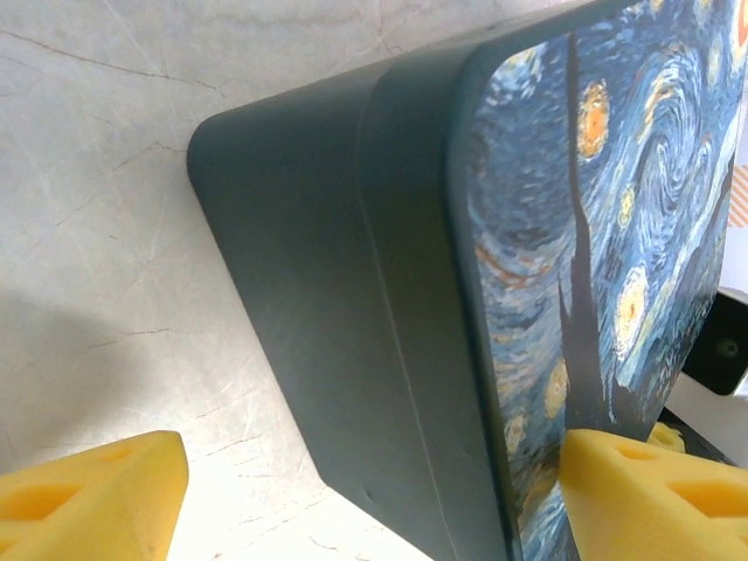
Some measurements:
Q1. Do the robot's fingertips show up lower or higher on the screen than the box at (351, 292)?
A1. lower

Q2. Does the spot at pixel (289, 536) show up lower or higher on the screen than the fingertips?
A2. lower

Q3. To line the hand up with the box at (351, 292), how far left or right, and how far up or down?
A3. 0.4 cm left and 3.6 cm up

